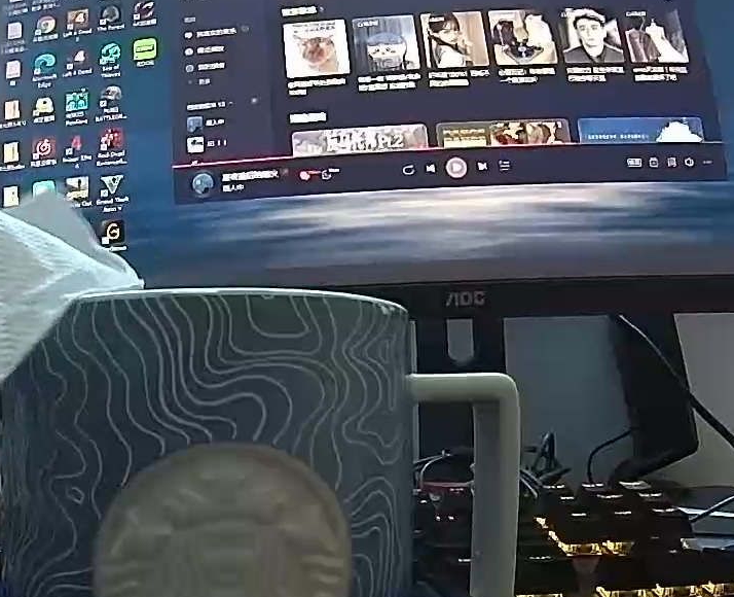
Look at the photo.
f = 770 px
When you look at this picture and think about how far things are from the camera, which would you say is nearer, the spot at pixel <74, 510> or the spot at pixel <578, 287>? Reply in plain English.
=> Between the spot at pixel <74, 510> and the spot at pixel <578, 287>, the lens is nearest to the spot at pixel <74, 510>.
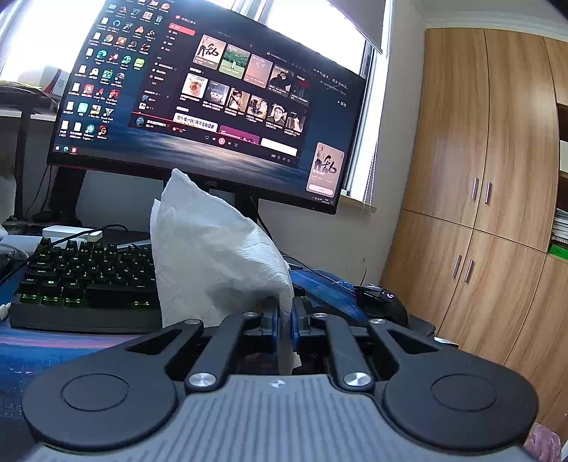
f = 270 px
When you look at this picture and think about how far things are from the camera, which would you say is nearer, the spot at pixel <159, 378> or the spot at pixel <114, 314>? Reply in plain English.
=> Between the spot at pixel <159, 378> and the spot at pixel <114, 314>, the lens is nearest to the spot at pixel <159, 378>.
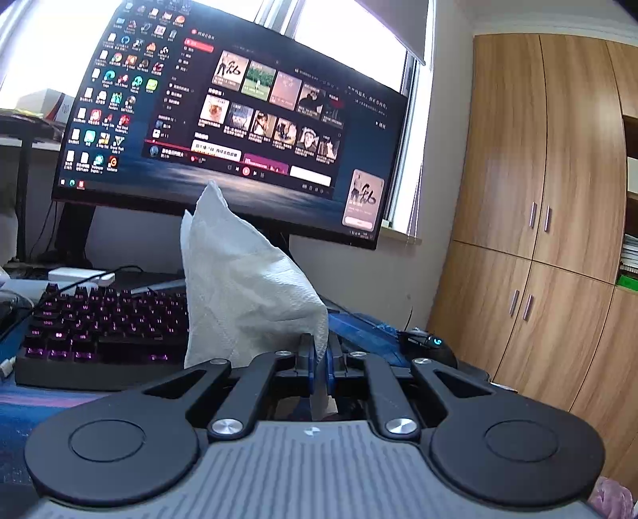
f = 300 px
When you look at this picture and think about how far things are from the camera, which would you say is nearer, the spot at pixel <79, 195> or the spot at pixel <299, 330>? Reply in plain English.
=> Between the spot at pixel <79, 195> and the spot at pixel <299, 330>, the lens is nearest to the spot at pixel <299, 330>.
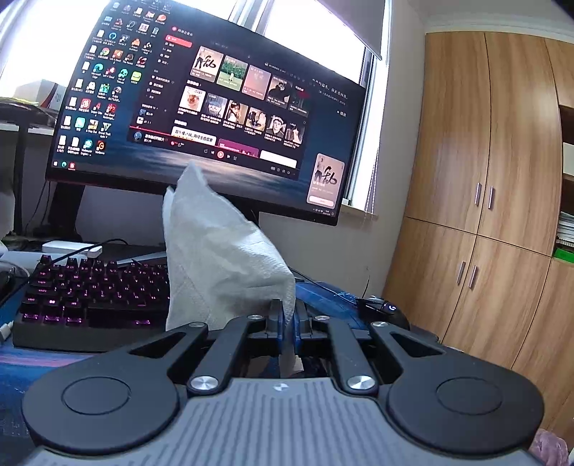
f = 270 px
When you look at this picture and think about how far things are from the camera, which would you say is nearer, the spot at pixel <77, 325> or the spot at pixel <159, 207>? Reply in plain English.
=> Between the spot at pixel <77, 325> and the spot at pixel <159, 207>, the lens is nearest to the spot at pixel <77, 325>.
